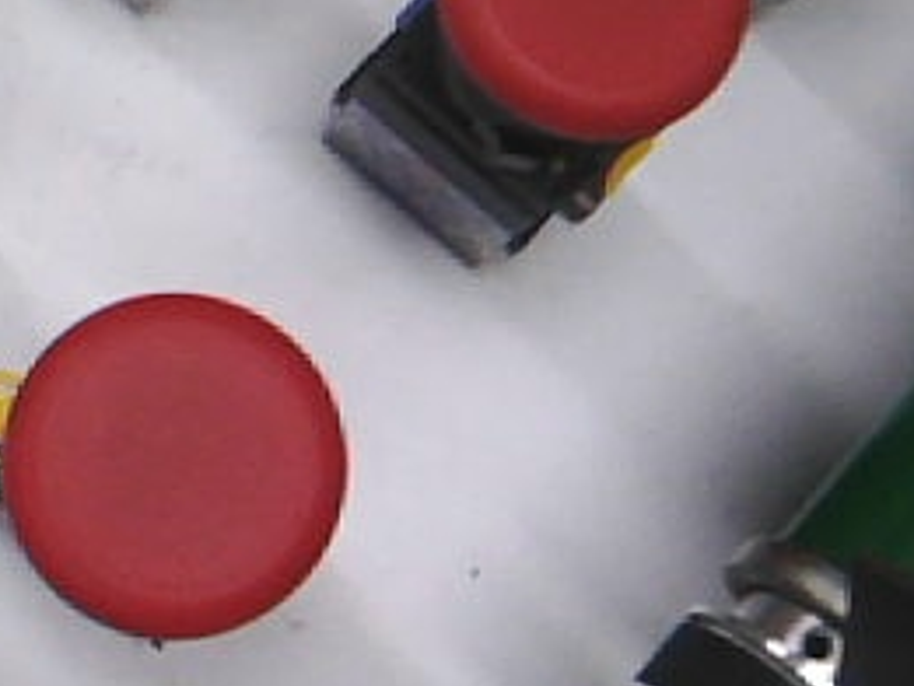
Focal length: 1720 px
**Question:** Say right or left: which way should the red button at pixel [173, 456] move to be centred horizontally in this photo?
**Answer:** right

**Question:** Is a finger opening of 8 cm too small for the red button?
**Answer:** No

